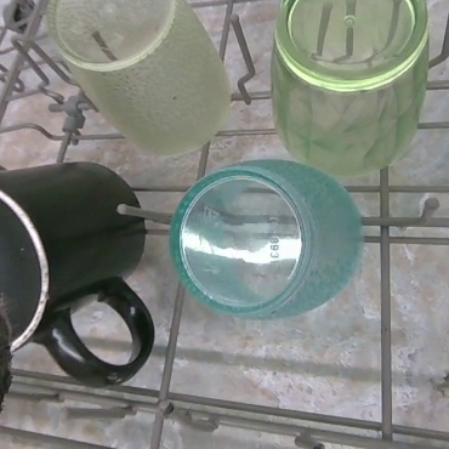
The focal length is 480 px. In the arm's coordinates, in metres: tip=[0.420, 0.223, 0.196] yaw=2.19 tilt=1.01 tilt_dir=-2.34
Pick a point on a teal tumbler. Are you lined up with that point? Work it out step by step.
Teal tumbler: at (267, 236)
Going straight down, the gripper lands at: (334, 396)
Gap right in the image ≈ -0.006 m
Gap up in the image ≈ 0.043 m
Image right, in the arm's axes = (cos(yaw), sin(yaw)) = (cos(2.19), sin(2.19)) = (-0.580, 0.814)
Image up, in the arm's axes = (-sin(yaw), cos(yaw)) = (-0.814, -0.580)
Move = gap right × image right + gap up × image up = -0.006 × (-0.580, 0.814) + 0.043 × (-0.814, -0.580) = (-0.032, -0.030) m
Goal = tip + move = (0.420, 0.223) + (-0.032, -0.030) = (0.388, 0.193) m
Length of the move = √((-0.032)² + (-0.030)²) = 0.044 m
Lined up (within 0.02 m)? 0.044 ≥ 0.02, so no
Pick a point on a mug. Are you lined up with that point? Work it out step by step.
Mug: at (38, 237)
Going straight down, the gripper lands at: (334, 396)
Gap right in the image ≈ -0.103 m
Gap up in the image ≈ 0.054 m
Image right, in the arm's axes = (cos(yaw), sin(yaw)) = (cos(2.19), sin(2.19)) = (-0.580, 0.814)
Image up, in the arm's axes = (-sin(yaw), cos(yaw)) = (-0.814, -0.580)
Move = gap right × image right + gap up × image up = -0.103 × (-0.580, 0.814) + 0.054 × (-0.814, -0.580) = (0.016, -0.115) m
Goal = tip + move = (0.420, 0.223) + (0.016, -0.115) = (0.436, 0.108) m
Length of the move = √(0.016² + (-0.115)²) = 0.116 m
Lined up (within 0.02 m)? 0.116 ≥ 0.02, so no
